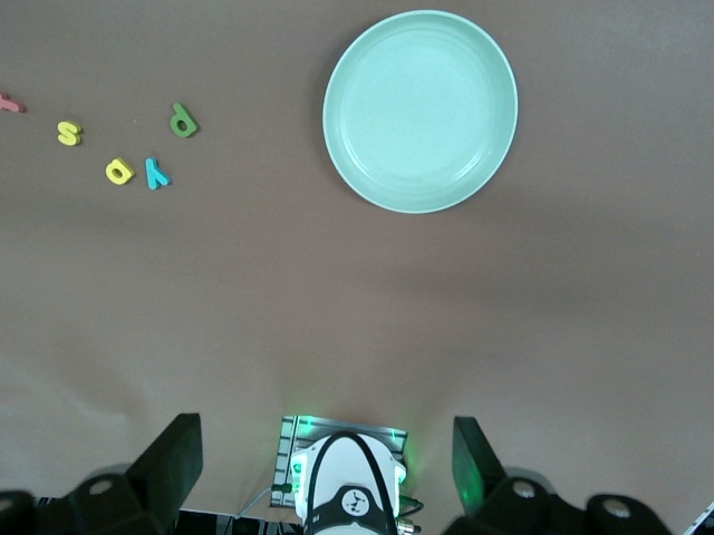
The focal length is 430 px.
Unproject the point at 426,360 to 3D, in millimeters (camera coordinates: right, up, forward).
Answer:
(94, -129, 608)

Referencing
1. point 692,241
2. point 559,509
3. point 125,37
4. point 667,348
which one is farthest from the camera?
point 667,348

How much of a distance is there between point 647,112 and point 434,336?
35.6 centimetres

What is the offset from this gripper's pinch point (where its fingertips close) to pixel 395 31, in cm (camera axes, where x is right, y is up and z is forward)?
(4.5, 28.7, 24.5)

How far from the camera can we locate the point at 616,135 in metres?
0.466

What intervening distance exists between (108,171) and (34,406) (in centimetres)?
42.2

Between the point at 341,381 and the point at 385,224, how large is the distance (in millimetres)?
250

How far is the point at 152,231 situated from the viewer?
522 millimetres

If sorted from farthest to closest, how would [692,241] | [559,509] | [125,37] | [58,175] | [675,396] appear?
[675,396]
[692,241]
[58,175]
[125,37]
[559,509]

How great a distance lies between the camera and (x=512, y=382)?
0.626m

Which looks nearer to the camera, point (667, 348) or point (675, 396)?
point (667, 348)

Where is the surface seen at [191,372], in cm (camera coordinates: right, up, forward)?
(-24.4, -15.0, 62.3)

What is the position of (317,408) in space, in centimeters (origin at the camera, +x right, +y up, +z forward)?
(-6.4, -21.1, 65.1)

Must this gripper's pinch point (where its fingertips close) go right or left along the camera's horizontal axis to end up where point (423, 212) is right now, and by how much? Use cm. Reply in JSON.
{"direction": "right", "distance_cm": 8.2}

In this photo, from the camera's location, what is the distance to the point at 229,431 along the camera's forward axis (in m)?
0.676

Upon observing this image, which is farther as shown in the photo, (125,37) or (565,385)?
(565,385)

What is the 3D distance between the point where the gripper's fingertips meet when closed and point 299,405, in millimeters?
513

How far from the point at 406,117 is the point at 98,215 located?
0.379 m

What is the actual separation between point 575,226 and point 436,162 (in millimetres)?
190

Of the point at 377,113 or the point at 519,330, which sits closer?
the point at 377,113

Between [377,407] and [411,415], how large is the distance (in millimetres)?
54

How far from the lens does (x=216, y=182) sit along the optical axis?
0.493 metres

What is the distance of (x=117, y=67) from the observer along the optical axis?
43.9 cm

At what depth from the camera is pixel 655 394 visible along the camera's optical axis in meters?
0.633

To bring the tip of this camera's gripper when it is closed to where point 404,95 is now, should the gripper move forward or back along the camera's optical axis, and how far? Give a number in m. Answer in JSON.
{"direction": "forward", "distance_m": 0.280}

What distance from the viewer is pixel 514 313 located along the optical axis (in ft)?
1.873

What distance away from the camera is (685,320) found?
57.3 cm
